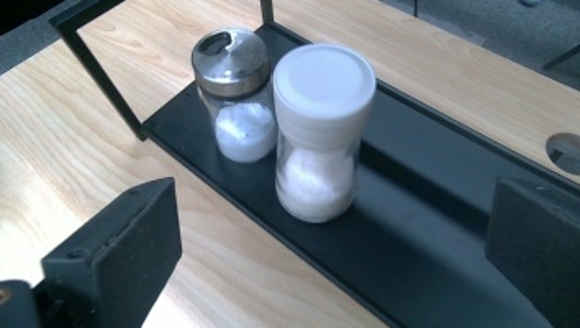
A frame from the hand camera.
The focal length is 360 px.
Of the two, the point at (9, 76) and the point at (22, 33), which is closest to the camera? The point at (9, 76).
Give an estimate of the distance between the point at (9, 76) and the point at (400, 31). Around 47.8 cm.
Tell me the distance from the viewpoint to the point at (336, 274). Around 28.5 cm.
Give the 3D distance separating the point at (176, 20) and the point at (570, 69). Around 145.0 cm.
